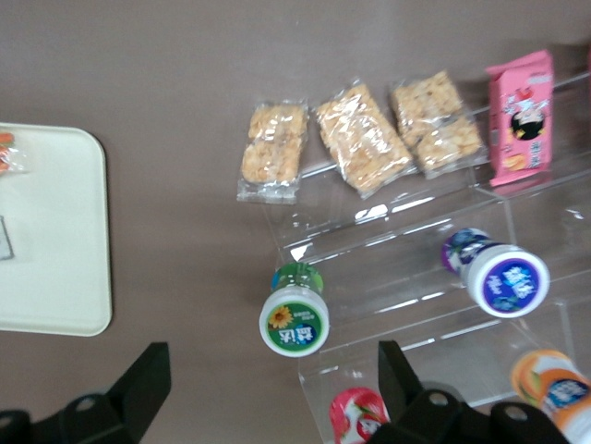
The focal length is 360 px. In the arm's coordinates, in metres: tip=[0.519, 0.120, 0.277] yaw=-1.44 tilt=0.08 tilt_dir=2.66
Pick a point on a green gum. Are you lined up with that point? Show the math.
Green gum: pixel (296, 310)
Spot straight below the gripper: (303, 221)
Gap right in the picture ≈ 0.001 m
Gap up in the picture ≈ -0.038 m
Picture right, in the arm's axes = (cos(yaw), sin(yaw)) = (cos(-1.44), sin(-1.44)) = (0.130, -0.991)
Picture up, in the arm's axes = (-sin(yaw), cos(yaw)) = (0.991, 0.130)
Move = gap right * picture right + gap up * picture up = 0.001 * (0.130, -0.991) + (-0.038) * (0.991, 0.130) = (-0.038, -0.006) m
Target = tip + move = (0.519, 0.120) + (-0.038, -0.006) = (0.481, 0.114) m
Distance to move = sqrt((-0.038)^2 + (-0.006)^2) = 0.038 m
Lined up (within 0.02 m)? 0.038 >= 0.02, so no
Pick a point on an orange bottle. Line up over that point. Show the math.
Orange bottle: pixel (553, 390)
Spot straight below the gripper: (303, 221)
Gap right in the picture ≈ 0.191 m
Gap up in the picture ≈ -0.095 m
Picture right, in the arm's axes = (cos(yaw), sin(yaw)) = (cos(-1.44), sin(-1.44)) = (0.130, -0.991)
Picture up, in the arm's axes = (-sin(yaw), cos(yaw)) = (0.991, 0.130)
Move = gap right * picture right + gap up * picture up = 0.191 * (0.130, -0.991) + (-0.095) * (0.991, 0.130) = (-0.069, -0.202) m
Target = tip + move = (0.519, 0.120) + (-0.069, -0.202) = (0.450, -0.082) m
Distance to move = sqrt((-0.069)^2 + (-0.202)^2) = 0.213 m
Already lined up (within 0.02 m)? 0.213 >= 0.02, so no
